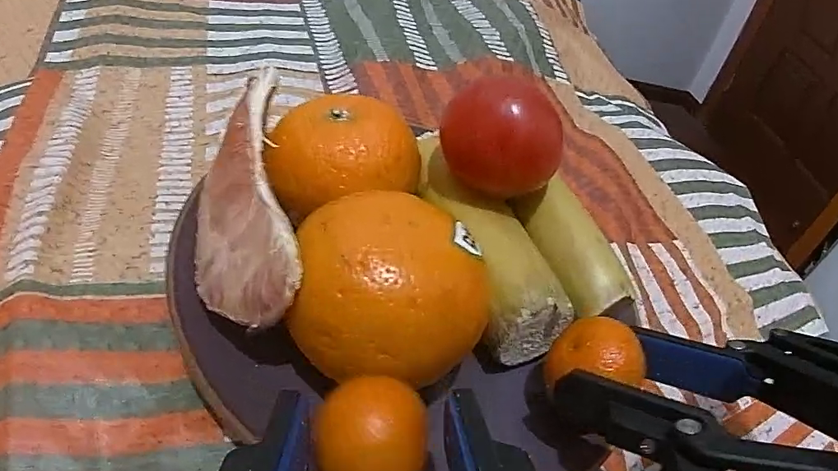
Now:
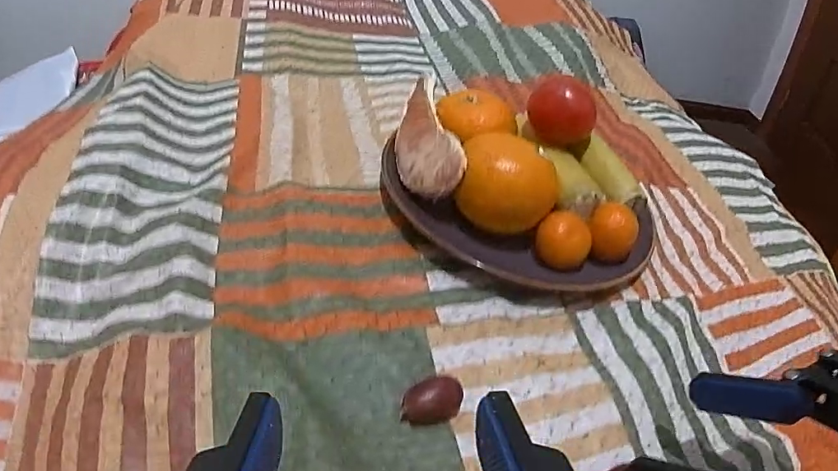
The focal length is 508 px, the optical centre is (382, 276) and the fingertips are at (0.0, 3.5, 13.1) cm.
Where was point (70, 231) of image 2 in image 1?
out of view
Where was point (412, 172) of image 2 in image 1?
[210, 273]
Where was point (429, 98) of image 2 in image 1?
[254, 123]
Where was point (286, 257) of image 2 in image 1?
[8, 442]
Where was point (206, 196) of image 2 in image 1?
out of view
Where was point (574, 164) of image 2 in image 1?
[519, 239]
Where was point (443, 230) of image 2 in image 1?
[264, 390]
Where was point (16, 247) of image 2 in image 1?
out of view
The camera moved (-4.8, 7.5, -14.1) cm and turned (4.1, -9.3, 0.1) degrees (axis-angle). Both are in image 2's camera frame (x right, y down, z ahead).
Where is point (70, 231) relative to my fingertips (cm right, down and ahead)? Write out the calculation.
In image 1: out of view, so can't triangulate
Estimated depth ≈ 26.5 cm
Right of the camera ≈ -19.0 cm
Down from the camera ≈ -2.8 cm
Offset = (right, down, depth) - fingertips = (-19.0, -2.8, 26.5) - (0.0, 3.5, 13.1) = (-19.0, -6.3, 13.4) cm
Would closing now pinch that exact spot? no
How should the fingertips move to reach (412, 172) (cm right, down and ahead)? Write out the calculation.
In image 1: (210, 273)
Lens distortion: small
Without the rotation = (210, 273) rotated by (-4.1, 9.3, -0.1) degrees = (298, 309)
Parallax in y = 309 - 172 = 137 px
Pixels from centre = 309 - 276 = 33 px
Depth = (focal length × move down - pixels from centre × move ahead) / parallax = (508 × 7.5 - 33 × (-14.1)) / 137 = (3810 - (-465.3)) / 137 = 4275.3 / 137 = 31.2 cm
Right of the camera = (x - centre x) × depth / focal length = (412 - 382) × 31.2 / 508 = 1.8 cm
Down from the camera = (y - centre y) × depth / focal length = (172 - 276) × 31.2 / 508 = -6.4 cm
Offset = (right, down, depth) - fingertips = (1.8, -6.4, 31.2) - (0.0, 3.5, 13.1) = (1.8, -9.9, 18.1) cm
Would closing now pinch that exact spot? no
